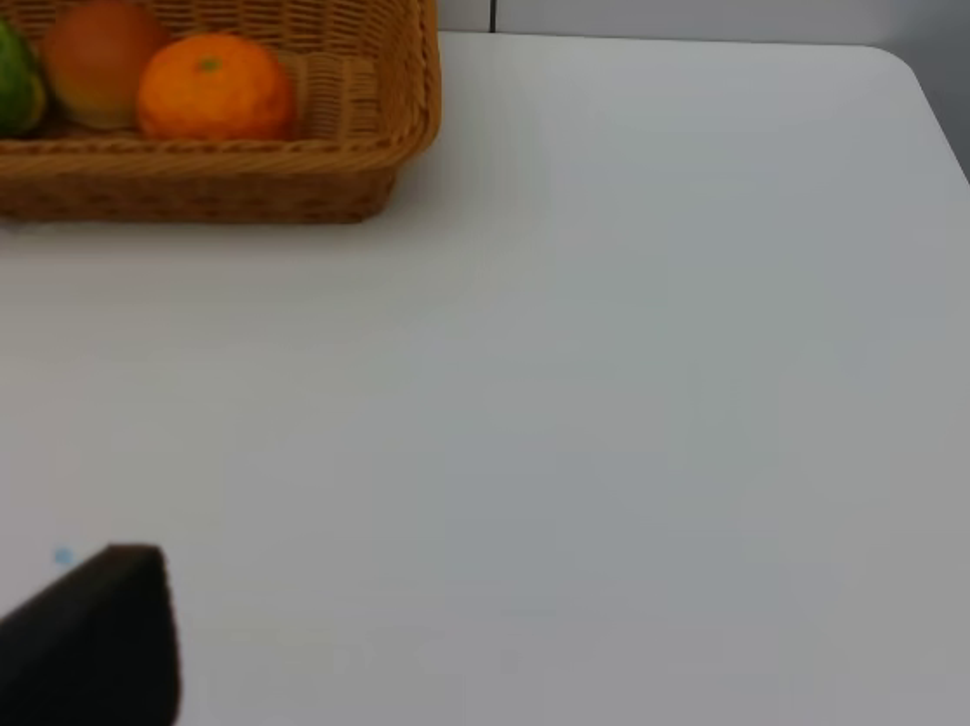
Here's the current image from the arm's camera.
Measure the width of the red-orange fruit at (103, 56) from the image. Give it in cm.
Answer:
approximately 5.5cm
Would you say the light tan basket at (374, 89) or the orange at (214, 89) is farther from the camera?
Answer:
the light tan basket
Report the depth value at the red-orange fruit at (103, 56). Give it in cm.
Answer:
approximately 52.2cm
